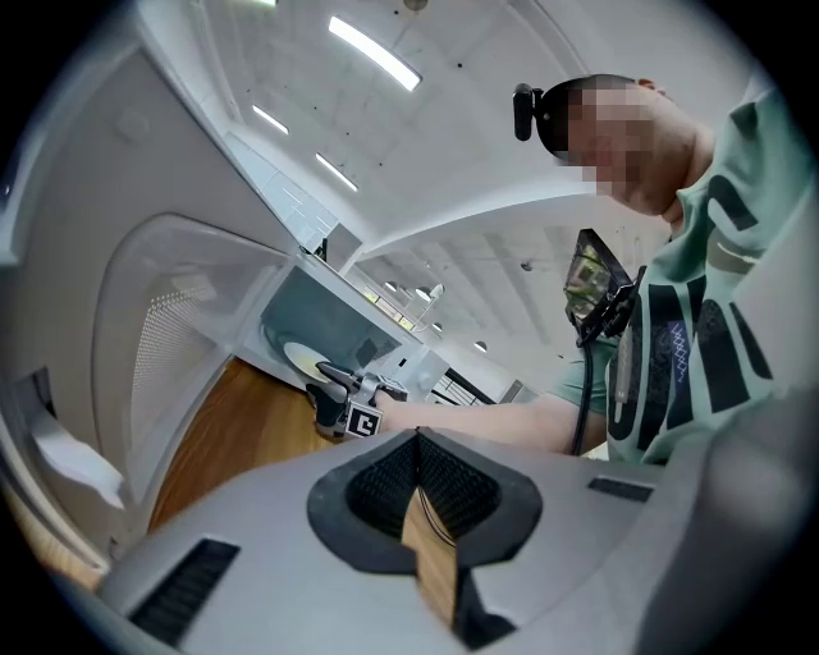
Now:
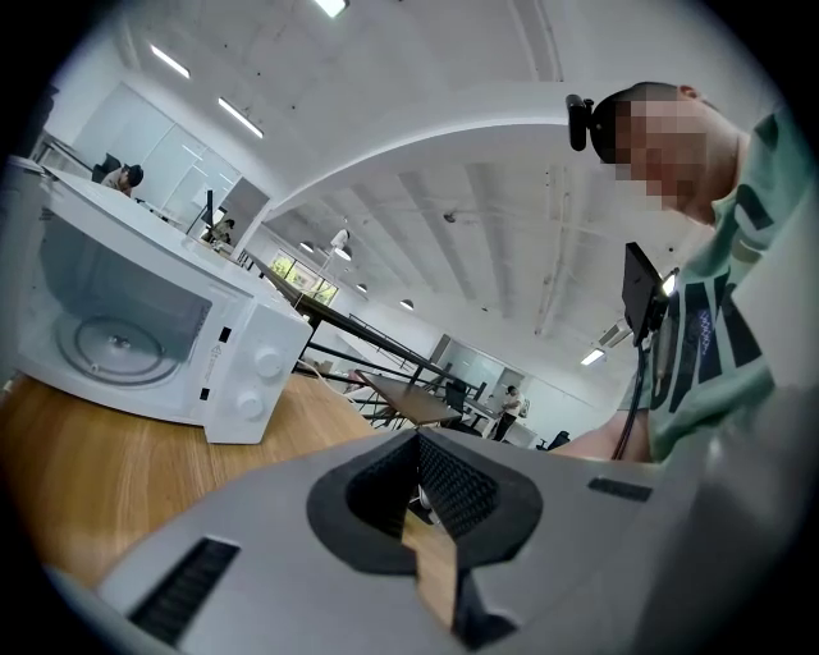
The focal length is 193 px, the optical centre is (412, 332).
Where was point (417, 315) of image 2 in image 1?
[490, 357]
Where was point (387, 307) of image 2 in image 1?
[460, 347]
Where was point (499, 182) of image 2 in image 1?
[572, 229]
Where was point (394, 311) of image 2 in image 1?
[467, 352]
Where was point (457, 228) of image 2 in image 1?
[533, 275]
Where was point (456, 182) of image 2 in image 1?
[531, 231]
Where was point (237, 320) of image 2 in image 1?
[413, 356]
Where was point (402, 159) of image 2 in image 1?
[486, 222]
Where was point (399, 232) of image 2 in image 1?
[477, 277]
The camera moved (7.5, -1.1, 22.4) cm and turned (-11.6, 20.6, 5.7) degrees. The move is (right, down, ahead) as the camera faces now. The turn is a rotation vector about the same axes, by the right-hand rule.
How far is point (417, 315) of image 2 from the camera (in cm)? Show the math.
Same point in image 1: (490, 357)
Lens distortion: small
Without the rotation = (490, 357) rotated by (11.6, -20.6, -5.7) degrees = (417, 313)
Parallax in y = 313 - 315 = -2 px, too small to triangulate
Depth ≈ 684.0 cm
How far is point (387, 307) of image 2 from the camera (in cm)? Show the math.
Same point in image 1: (460, 347)
Lens distortion: small
Without the rotation = (460, 347) rotated by (11.6, -20.6, -5.7) degrees = (389, 306)
Parallax in x = 389 - 387 = 2 px, too small to triangulate
Depth ≈ 712.6 cm
